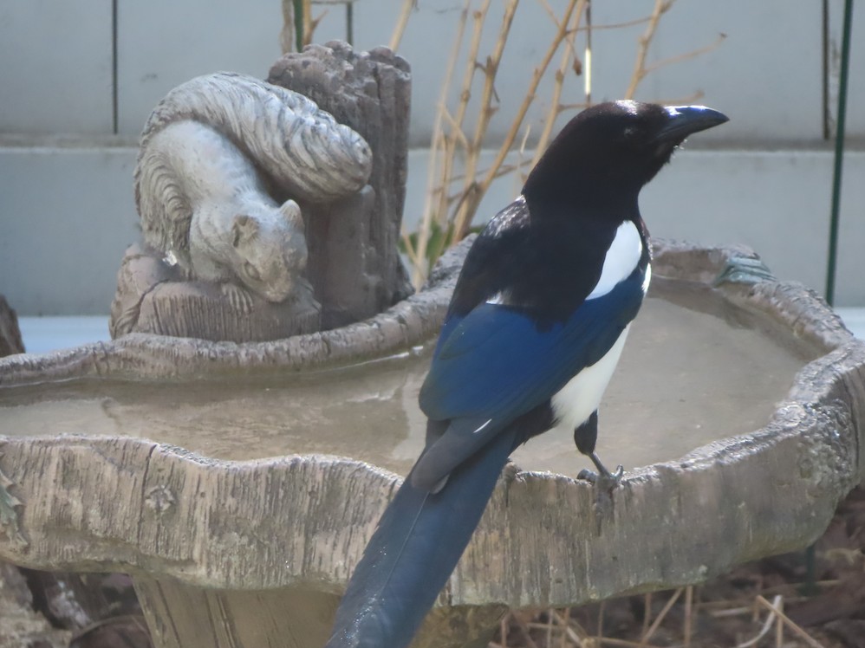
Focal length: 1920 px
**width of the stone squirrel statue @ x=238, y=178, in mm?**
143 mm.

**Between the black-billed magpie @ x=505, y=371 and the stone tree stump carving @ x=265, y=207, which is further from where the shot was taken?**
The stone tree stump carving.

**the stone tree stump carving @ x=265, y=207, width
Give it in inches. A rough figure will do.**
8 in.

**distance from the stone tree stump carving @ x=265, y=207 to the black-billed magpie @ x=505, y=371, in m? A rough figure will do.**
0.29 m.

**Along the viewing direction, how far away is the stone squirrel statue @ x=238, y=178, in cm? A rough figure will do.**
129 cm.

